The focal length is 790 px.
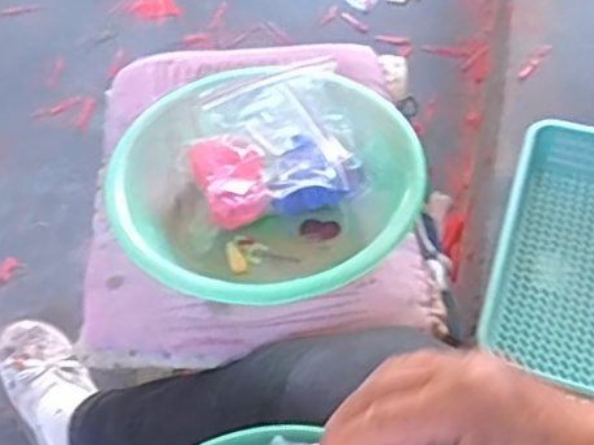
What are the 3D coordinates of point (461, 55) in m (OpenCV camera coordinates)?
(0.242, -0.246, 1.180)

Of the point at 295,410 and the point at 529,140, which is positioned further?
the point at 529,140

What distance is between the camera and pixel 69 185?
1.033 m

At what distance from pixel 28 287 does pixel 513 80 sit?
613 mm

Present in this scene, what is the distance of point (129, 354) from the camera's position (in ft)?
1.943

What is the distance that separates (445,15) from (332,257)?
0.720 metres

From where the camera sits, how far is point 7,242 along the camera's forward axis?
3.233 feet

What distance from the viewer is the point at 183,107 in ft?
2.235

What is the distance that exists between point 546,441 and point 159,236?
387 millimetres

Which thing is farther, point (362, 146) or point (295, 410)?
point (362, 146)

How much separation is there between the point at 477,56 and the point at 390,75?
47.1 centimetres

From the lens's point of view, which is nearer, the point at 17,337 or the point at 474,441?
the point at 474,441

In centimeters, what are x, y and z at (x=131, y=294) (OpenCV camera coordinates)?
(-13.0, 5.6, 61.1)

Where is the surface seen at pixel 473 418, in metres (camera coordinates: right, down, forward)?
(0.069, 0.077, 0.310)

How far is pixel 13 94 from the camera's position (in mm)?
1122

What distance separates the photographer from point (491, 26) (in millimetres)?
1215

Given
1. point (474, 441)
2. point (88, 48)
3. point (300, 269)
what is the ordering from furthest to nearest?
point (88, 48) > point (300, 269) > point (474, 441)

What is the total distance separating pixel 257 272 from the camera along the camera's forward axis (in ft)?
2.047

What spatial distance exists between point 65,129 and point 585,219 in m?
0.692

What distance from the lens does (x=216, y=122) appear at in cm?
68.7

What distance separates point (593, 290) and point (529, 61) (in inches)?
10.98

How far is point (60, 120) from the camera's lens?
109.6 cm

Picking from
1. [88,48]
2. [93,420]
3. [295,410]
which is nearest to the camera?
[295,410]
